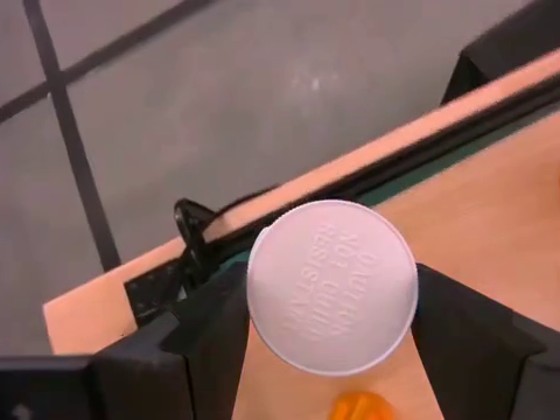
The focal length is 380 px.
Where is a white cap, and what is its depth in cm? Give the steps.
Position in the image: (334, 286)
Edge pixels: (332, 200), (332, 376)
Apparent span = 376 - 200 = 176 px
Physical span ≈ 4.4 cm
Distance = focal length * physical span / apparent span = 380 * 4.4 / 176 = 9.5 cm
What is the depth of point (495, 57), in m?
0.70
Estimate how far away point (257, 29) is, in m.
1.38
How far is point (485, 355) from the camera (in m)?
0.07
